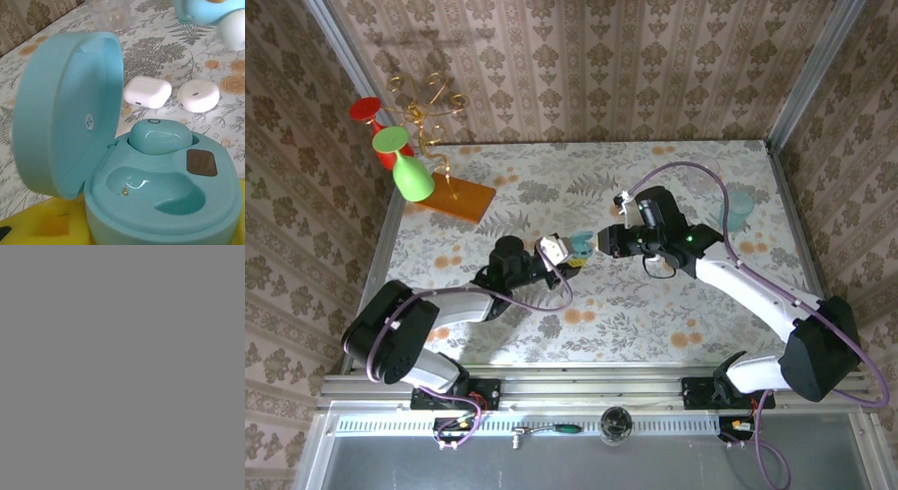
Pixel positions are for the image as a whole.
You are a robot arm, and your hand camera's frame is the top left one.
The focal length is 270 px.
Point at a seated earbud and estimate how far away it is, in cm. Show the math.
Pixel: (158, 136)
Edges: (129, 136), (192, 136)
Apparent size = 192 - 129 = 63 px
Physical size: about 2.1 cm
Depth = focal length * physical size / apparent size = 270 * 2.1 / 63 = 9.0 cm
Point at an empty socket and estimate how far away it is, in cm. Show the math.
Pixel: (148, 188)
Edges: (108, 185), (204, 197)
Apparent size = sqrt((204 - 108)^2 + (197 - 185)^2) = 97 px
Physical size: about 2.4 cm
Depth = focal length * physical size / apparent size = 270 * 2.4 / 97 = 6.7 cm
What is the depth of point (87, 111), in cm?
8.5
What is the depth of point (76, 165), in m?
0.073
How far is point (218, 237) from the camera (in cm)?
5.5
